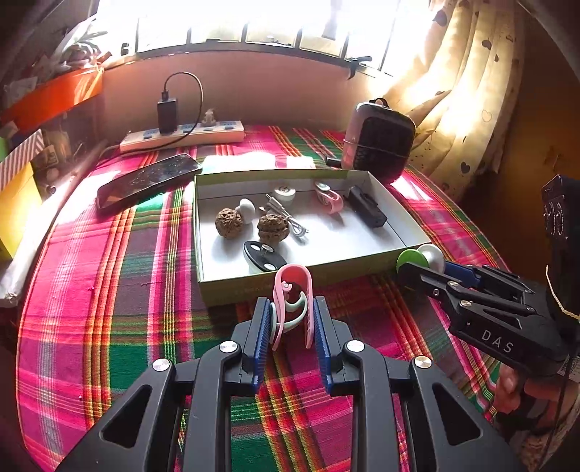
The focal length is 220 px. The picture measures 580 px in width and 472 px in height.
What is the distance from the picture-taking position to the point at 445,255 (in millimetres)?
264

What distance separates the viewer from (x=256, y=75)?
431mm

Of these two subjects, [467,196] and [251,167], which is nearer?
[251,167]

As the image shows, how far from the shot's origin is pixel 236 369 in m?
0.07

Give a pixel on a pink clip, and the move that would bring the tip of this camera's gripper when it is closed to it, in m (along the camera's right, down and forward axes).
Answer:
(292,290), offset (0.002, -0.009, 0.001)

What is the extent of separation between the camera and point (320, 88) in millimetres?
492

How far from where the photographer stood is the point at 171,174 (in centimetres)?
26.8

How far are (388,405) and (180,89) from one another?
62.7cm

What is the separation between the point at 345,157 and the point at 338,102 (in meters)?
0.33

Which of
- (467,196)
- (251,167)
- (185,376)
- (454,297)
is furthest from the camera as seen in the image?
(467,196)

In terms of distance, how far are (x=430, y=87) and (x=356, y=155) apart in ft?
1.50

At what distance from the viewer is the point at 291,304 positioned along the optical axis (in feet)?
0.40

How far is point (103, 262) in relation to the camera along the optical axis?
16.9cm

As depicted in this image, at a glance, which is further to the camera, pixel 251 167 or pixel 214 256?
pixel 251 167

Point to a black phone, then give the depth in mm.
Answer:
(145, 179), 252 mm

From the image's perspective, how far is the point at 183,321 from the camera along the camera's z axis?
153mm

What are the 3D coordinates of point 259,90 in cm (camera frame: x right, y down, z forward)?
(-7.8, -39.4, 46.1)

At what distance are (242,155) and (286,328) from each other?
1.051 feet

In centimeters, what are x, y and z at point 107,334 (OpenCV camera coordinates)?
(-15.0, 7.2, 12.6)
